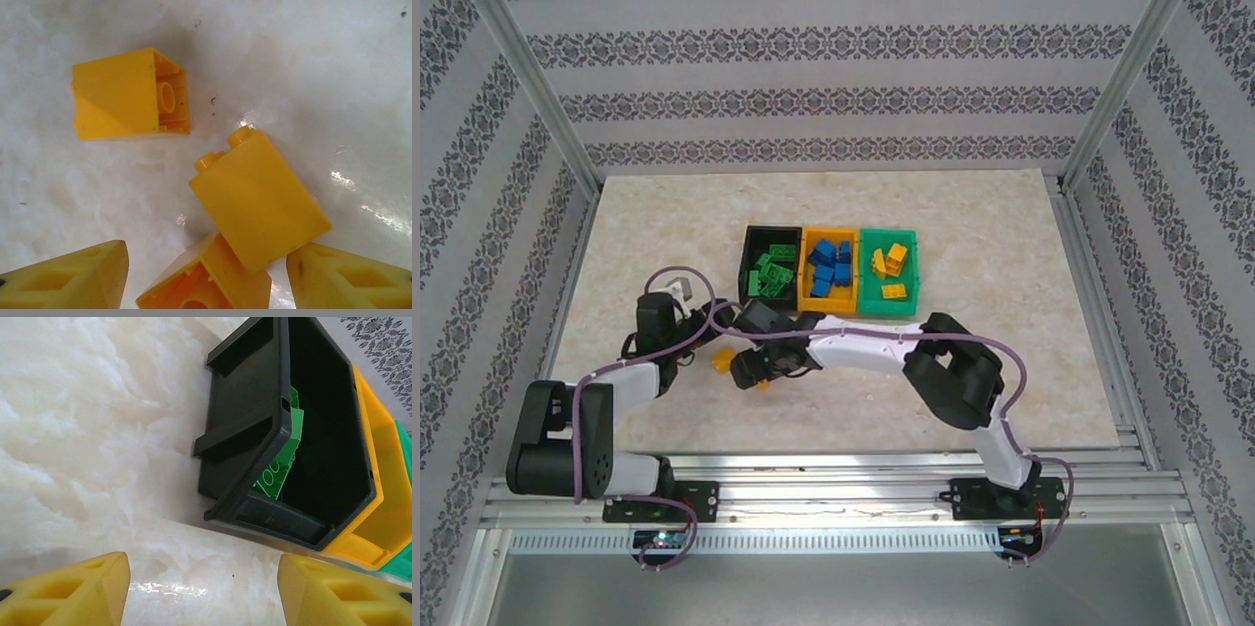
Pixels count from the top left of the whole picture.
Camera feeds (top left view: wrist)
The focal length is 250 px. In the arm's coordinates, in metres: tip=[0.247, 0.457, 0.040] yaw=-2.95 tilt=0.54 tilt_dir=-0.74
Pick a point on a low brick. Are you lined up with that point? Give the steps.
Low brick: at (206, 286)
Where the gripper would land: (207, 252)
Gap right in the picture ≈ 0.000 m
Gap up in the picture ≈ -0.012 m
Picture right, in the arm's axes = (cos(yaw), sin(yaw)) = (cos(-2.95), sin(-2.95)) = (-0.982, -0.190)
Picture up, in the arm's axes = (-sin(yaw), cos(yaw)) = (0.190, -0.982)
Move = gap right × picture right + gap up × picture up = 0.000 × (-0.982, -0.190) + (-0.012) × (0.190, -0.982) = (-0.002, 0.012) m
New position = tip + move = (0.247, 0.457) + (-0.002, 0.012) = (0.245, 0.469) m
Distance to move = √((-0.002)² + 0.012²) = 0.012 m
Lined up (within 0.02 m)? 0.012 < 0.02, so yes
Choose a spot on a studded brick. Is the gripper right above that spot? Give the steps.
Studded brick: at (258, 196)
Where the gripper would land: (207, 252)
Gap right in the picture ≈ 0.019 m
Gap up in the picture ≈ 0.023 m
Picture right, in the arm's axes = (cos(yaw), sin(yaw)) = (cos(-2.95), sin(-2.95)) = (-0.982, -0.190)
Picture up, in the arm's axes = (-sin(yaw), cos(yaw)) = (0.190, -0.982)
Move = gap right × picture right + gap up × picture up = 0.019 × (-0.982, -0.190) + 0.023 × (0.190, -0.982) = (-0.014, -0.026) m
New position = tip + move = (0.247, 0.457) + (-0.014, -0.026) = (0.233, 0.431) m
Distance to move = √((-0.014)² + (-0.026)²) = 0.030 m
Lined up (within 0.02 m)? 0.030 ≥ 0.02, so no
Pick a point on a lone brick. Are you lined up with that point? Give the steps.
Lone brick: at (132, 93)
Where the gripper would land: (207, 252)
Gap right in the picture ≈ -0.028 m
Gap up in the picture ≈ 0.060 m
Picture right, in the arm's axes = (cos(yaw), sin(yaw)) = (cos(-2.95), sin(-2.95)) = (-0.982, -0.190)
Picture up, in the arm's axes = (-sin(yaw), cos(yaw)) = (0.190, -0.982)
Move = gap right × picture right + gap up × picture up = -0.028 × (-0.982, -0.190) + 0.060 × (0.190, -0.982) = (0.039, -0.054) m
New position = tip + move = (0.247, 0.457) + (0.039, -0.054) = (0.286, 0.403) m
Distance to move = √(0.039² + (-0.054)²) = 0.067 m
Lined up (within 0.02 m)? 0.067 ≥ 0.02, so no
